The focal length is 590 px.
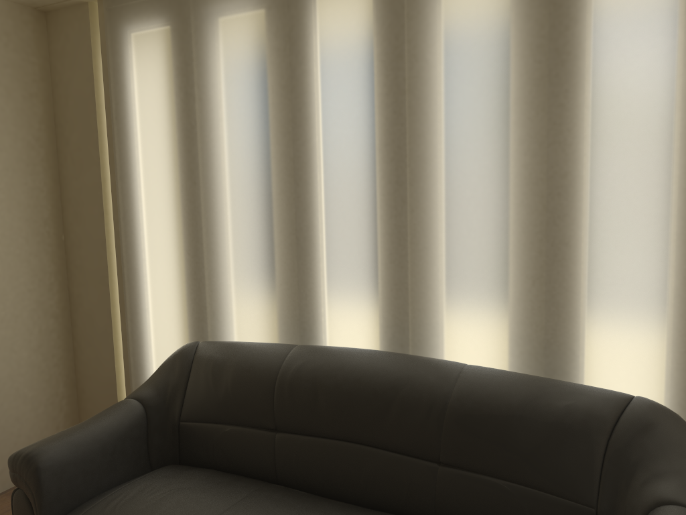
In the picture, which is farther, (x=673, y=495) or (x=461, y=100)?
(x=461, y=100)

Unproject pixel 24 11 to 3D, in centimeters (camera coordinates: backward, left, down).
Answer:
(-322, 173, -133)

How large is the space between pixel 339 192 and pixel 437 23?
0.78 m

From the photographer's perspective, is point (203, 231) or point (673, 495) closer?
point (673, 495)

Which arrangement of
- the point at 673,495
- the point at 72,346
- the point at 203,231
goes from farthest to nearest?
the point at 72,346 > the point at 203,231 > the point at 673,495

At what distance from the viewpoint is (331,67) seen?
8.30 feet

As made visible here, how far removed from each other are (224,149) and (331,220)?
67cm

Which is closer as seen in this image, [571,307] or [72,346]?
[571,307]

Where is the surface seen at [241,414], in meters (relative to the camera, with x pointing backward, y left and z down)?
(-2.43, 0.41, 0.64)

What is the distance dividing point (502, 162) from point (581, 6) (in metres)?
0.59

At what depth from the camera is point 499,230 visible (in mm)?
2281

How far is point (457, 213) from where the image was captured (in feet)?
7.71

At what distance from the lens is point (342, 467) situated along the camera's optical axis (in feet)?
7.23

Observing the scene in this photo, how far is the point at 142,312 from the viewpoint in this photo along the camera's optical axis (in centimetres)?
323

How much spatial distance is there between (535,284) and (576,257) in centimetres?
18

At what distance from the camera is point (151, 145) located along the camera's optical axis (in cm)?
306

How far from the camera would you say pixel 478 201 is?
2.31 m

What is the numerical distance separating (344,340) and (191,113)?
1.33 meters

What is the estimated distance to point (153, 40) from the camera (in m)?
2.97

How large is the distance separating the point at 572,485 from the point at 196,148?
218 centimetres

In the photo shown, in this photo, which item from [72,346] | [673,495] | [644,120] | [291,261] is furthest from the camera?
[72,346]

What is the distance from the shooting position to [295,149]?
266cm

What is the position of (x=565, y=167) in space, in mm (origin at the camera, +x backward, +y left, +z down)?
(-2146, -802, -325)
